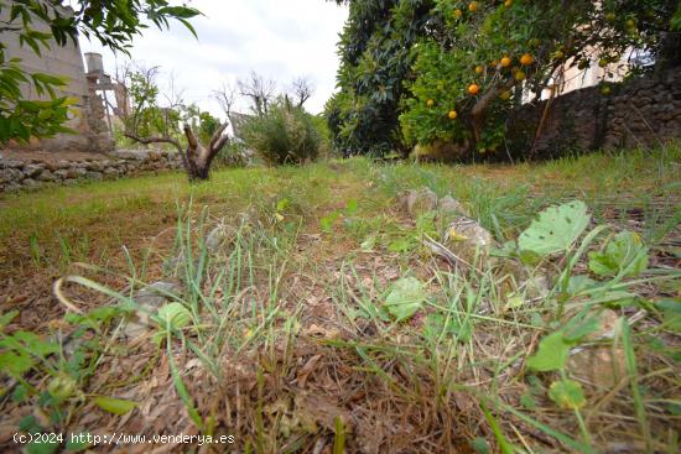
### Report the depth value at the spot at pixel (x=244, y=386). In mm, please.
409

### How far back from the lens is the small stone at (x=599, y=356)? In mm, please.
392

### Compute the depth of the broad green leaf at (x=555, y=229) in camera coordinates. In mm, please.
532

### Which is the far one, the spot at pixel (x=281, y=387) or the rock on ground at (x=149, y=306)?
rock on ground at (x=149, y=306)

### In this picture, how far from the camera is the spot at pixel (x=11, y=363)? In mm, please.
412

### distance camera the spot at pixel (x=305, y=360)
In mm, please.
449

